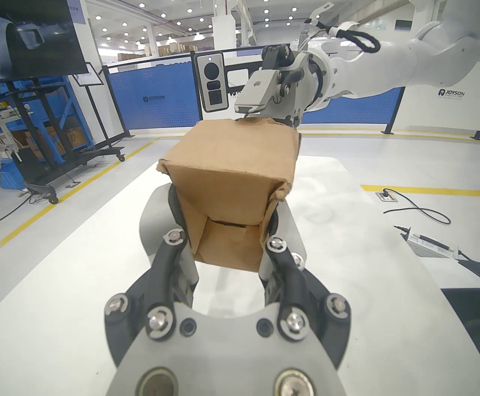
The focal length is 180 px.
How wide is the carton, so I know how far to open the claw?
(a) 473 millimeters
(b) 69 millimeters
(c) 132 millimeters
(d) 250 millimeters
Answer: (b)
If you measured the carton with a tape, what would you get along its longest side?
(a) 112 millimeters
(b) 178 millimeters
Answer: (a)
